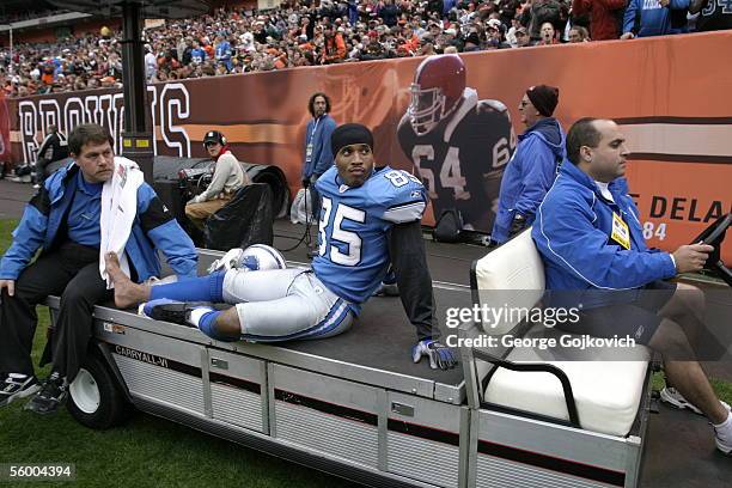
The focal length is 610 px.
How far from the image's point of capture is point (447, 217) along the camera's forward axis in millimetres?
8219

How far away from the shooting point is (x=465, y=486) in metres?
2.39

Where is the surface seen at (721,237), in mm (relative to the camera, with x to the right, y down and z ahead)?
(1573, -29, 2719)

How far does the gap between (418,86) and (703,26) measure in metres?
3.51

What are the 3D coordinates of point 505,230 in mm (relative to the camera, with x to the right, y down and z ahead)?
(999, -99, 4410)

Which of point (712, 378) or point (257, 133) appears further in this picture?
point (257, 133)

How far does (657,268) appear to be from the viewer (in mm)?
2555

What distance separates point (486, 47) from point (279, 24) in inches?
482

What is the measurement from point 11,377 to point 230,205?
3.68 meters

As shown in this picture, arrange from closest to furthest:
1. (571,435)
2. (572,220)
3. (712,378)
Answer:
(571,435), (572,220), (712,378)

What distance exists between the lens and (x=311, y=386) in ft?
8.87

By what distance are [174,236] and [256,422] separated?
52.5 inches

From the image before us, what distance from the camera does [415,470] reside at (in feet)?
8.23

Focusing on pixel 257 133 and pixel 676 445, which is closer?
pixel 676 445

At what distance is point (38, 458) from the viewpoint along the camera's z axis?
3.26m

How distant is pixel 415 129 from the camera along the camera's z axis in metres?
8.64

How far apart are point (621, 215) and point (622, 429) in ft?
3.84

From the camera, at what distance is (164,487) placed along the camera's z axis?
117 inches

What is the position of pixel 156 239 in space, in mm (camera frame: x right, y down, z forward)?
(-1255, -25, 3678)

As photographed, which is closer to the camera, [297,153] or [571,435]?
[571,435]

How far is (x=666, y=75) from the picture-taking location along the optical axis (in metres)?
6.26

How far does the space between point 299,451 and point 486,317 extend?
1.07 meters

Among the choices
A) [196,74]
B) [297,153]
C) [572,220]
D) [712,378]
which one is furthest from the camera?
[196,74]
